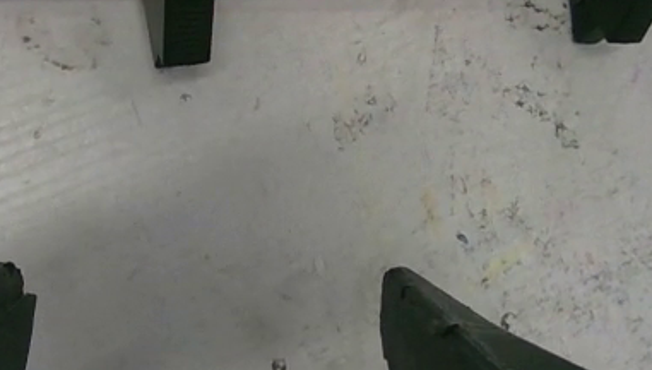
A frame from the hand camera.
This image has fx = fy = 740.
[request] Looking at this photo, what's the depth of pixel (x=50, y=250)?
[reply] I'd say 0.194 m.
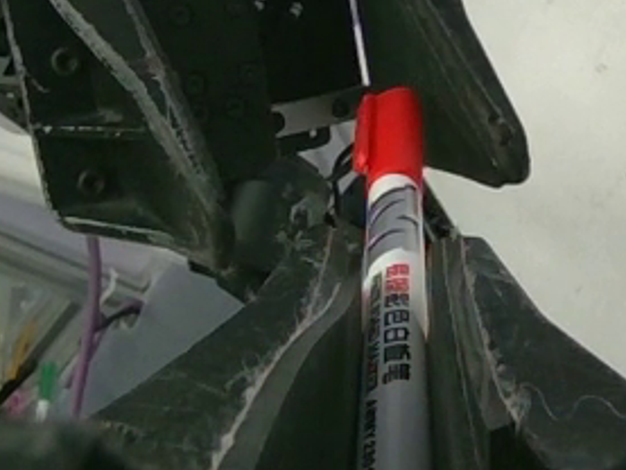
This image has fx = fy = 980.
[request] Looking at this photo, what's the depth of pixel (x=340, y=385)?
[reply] I'd say 0.101 m.
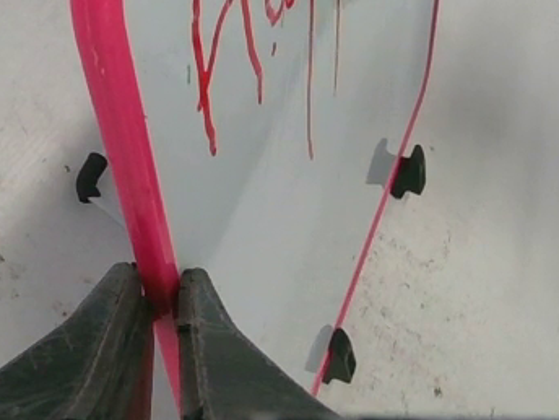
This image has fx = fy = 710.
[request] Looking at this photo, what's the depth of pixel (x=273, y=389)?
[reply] I'd say 0.083 m.
